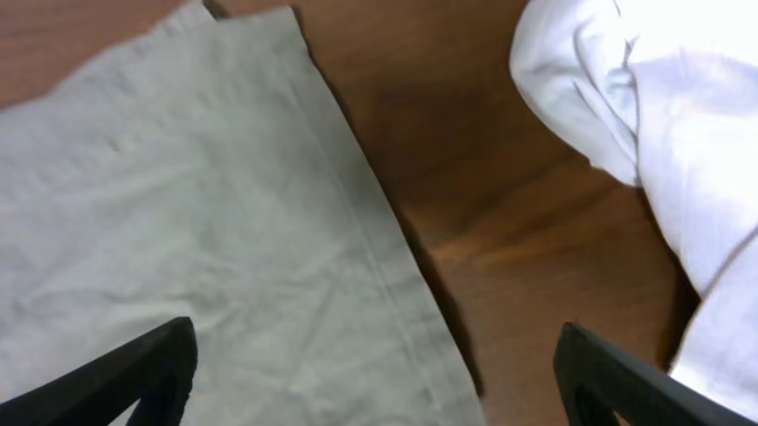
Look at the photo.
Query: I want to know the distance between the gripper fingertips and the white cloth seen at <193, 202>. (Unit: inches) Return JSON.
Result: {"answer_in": 6.5}
